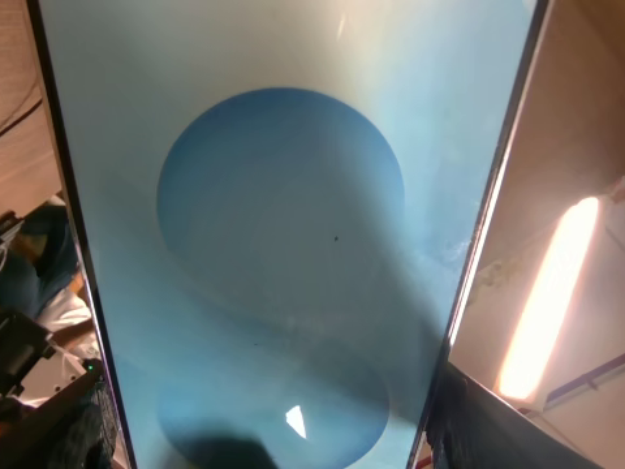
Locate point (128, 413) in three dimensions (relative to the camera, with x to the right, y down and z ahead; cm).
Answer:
(-4.1, 4.0, 9.0)

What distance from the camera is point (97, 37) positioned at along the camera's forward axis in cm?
5.8

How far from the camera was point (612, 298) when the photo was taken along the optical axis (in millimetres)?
3140

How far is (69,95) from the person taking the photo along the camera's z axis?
0.061m

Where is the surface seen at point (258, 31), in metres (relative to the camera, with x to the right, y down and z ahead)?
(-0.008, -0.029, 0.060)

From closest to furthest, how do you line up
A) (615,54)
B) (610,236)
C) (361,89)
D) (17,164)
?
(361,89) < (17,164) < (615,54) < (610,236)

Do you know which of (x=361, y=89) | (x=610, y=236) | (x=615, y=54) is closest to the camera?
(x=361, y=89)

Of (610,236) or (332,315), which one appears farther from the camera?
(610,236)

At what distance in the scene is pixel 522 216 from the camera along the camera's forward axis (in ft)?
3.154

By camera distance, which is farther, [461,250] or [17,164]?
[17,164]

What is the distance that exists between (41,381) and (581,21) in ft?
3.226

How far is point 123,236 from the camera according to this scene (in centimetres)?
7.2

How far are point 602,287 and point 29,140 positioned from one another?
11.963 ft

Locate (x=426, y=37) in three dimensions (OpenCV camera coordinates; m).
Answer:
(0.016, -0.028, 0.062)

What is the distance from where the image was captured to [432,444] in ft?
0.300

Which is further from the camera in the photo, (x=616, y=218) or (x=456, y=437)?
(x=616, y=218)

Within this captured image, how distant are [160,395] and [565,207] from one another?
1.044 meters

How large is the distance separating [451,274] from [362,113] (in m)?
0.034

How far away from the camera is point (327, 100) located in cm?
6.5

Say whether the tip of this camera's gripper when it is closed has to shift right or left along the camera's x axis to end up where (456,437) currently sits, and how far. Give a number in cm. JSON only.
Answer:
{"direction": "right", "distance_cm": 3.7}

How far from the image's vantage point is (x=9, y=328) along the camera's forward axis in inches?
17.57

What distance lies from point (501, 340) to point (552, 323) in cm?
36.4

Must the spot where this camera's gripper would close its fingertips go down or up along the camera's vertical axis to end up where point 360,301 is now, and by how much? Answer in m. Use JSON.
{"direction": "up", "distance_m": 0.021}

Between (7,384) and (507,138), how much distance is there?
0.534 m

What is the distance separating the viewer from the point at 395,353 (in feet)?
0.288

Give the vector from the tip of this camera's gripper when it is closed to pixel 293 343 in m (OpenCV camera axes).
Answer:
(0.006, -0.012, -0.009)

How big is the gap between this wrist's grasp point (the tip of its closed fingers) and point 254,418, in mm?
9
